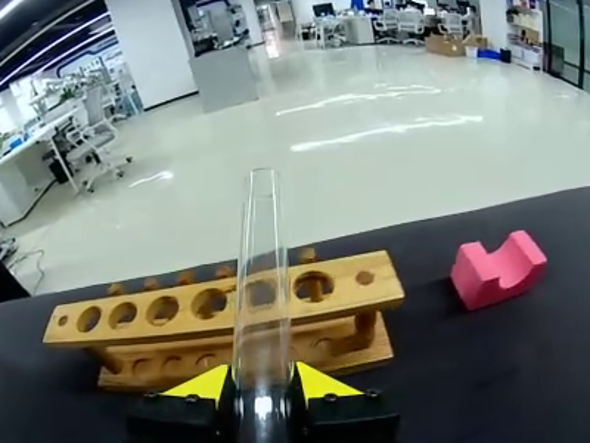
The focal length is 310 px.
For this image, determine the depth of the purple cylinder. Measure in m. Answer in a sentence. I can't find the purple cylinder in this picture.
Report the depth value at pixel (70,170). Measure in m. Tell me briefly. 2.74 metres or so.
Need the farther of the pink notched block and pixel (36,192) from the camera. Tell me briefly. pixel (36,192)
Work out how far pixel (208,440) is from pixel (291,9). Measure in m. Tell me briefly. About 6.95 metres.
Along the viewing direction, how far away is the wooden rack near (224,316)? Measure in m. Tell me briefly. 0.16 metres.
